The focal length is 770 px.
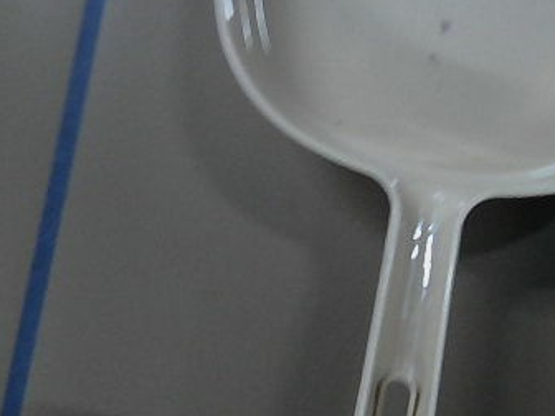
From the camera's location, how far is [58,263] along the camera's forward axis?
386 mm

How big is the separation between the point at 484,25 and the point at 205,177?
15.4 cm

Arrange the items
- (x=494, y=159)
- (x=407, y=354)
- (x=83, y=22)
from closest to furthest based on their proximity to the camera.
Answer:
1. (x=407, y=354)
2. (x=494, y=159)
3. (x=83, y=22)

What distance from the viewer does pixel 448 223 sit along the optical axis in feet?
1.023

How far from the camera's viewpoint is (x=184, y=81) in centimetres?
38.4

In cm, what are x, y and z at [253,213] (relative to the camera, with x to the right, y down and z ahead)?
(-1.2, 0.3, 37.7)

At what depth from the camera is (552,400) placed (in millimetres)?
358

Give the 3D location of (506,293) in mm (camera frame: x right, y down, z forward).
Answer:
(110, 41, 363)

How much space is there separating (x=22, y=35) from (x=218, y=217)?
13.2cm

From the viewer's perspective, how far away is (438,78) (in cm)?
37.0

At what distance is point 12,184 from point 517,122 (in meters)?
0.248

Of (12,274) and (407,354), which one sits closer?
(407,354)

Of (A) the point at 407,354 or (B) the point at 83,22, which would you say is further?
(B) the point at 83,22

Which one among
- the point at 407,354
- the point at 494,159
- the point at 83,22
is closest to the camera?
the point at 407,354

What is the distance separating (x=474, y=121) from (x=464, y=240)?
0.058 metres

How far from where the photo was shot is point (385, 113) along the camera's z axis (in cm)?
37.1

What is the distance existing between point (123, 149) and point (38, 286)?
79mm

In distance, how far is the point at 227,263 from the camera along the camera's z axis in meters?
0.377

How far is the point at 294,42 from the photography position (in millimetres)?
378

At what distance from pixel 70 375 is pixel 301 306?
11.8 centimetres

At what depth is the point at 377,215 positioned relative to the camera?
37.1cm

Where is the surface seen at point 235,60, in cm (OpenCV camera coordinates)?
(-1.9, -6.9, 36.4)
